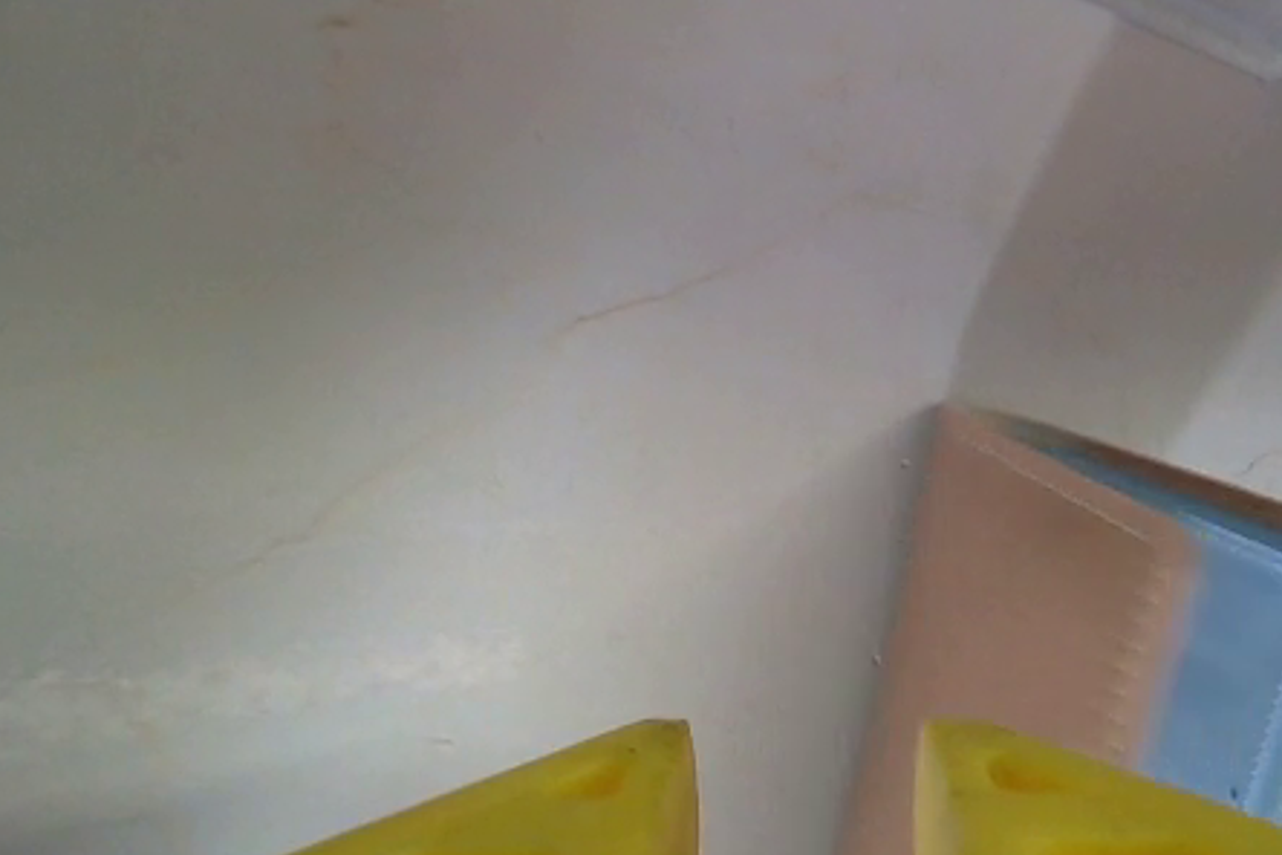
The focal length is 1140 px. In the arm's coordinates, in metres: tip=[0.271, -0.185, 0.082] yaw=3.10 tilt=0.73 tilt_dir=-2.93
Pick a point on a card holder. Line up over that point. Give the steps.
Card holder: pixel (1046, 645)
Going straight down, the gripper lands at: (457, 527)
Offset right in the picture ≈ 0.070 m
Offset up in the picture ≈ -0.028 m
Picture right, in the arm's axes = (cos(yaw), sin(yaw)) = (cos(3.10), sin(3.10)) = (-0.999, 0.042)
Picture up, in the arm's axes = (-sin(yaw), cos(yaw)) = (-0.042, -0.999)
Move = offset right * picture right + offset up * picture up = 0.070 * (-0.999, 0.042) + (-0.028) * (-0.042, -0.999) = (-0.069, 0.031) m
New position = tip + move = (0.271, -0.185) + (-0.069, 0.031) = (0.202, -0.154) m
Distance to move = sqrt((-0.069)^2 + 0.031^2) = 0.076 m
Lined up already (within 0.02 m)? 0.076 >= 0.02, so no
